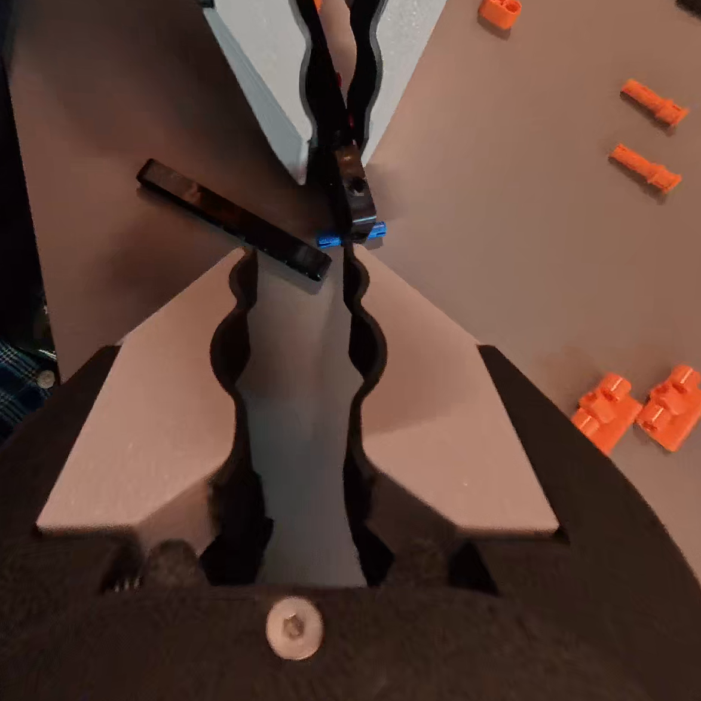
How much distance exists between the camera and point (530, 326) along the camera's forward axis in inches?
6.79

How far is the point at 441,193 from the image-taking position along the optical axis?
0.570 feet

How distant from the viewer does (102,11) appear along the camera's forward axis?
6.27 inches

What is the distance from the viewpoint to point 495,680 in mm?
52

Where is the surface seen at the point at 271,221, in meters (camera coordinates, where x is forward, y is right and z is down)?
(0.161, -0.029, -0.047)

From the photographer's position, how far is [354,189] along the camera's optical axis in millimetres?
148

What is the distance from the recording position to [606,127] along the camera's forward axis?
0.189m

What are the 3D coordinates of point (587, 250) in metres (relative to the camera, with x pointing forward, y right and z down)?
(0.180, 0.084, -0.039)

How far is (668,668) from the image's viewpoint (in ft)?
0.192

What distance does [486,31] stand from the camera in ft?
0.612

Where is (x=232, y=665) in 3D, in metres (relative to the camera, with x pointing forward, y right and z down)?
(0.050, -0.012, 0.030)

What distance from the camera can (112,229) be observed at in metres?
0.151
